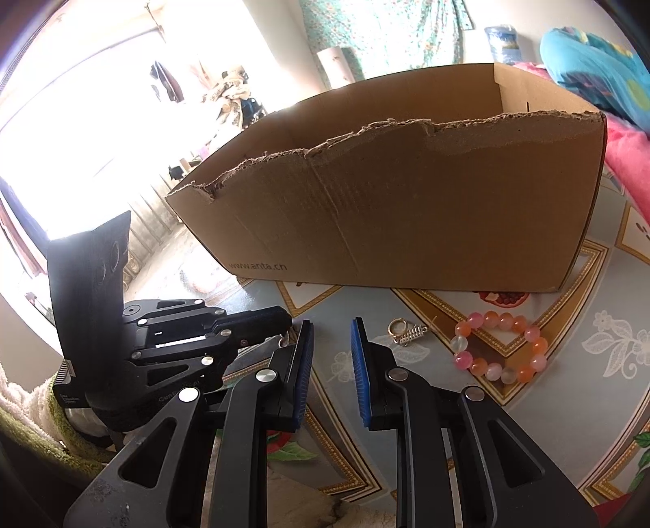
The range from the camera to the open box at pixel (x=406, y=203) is 0.11m.
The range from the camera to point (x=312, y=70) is 1.66m.
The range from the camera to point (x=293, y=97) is 1.55m.
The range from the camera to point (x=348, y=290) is 0.19m.
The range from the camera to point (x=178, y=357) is 0.12m.
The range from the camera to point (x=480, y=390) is 0.07m.
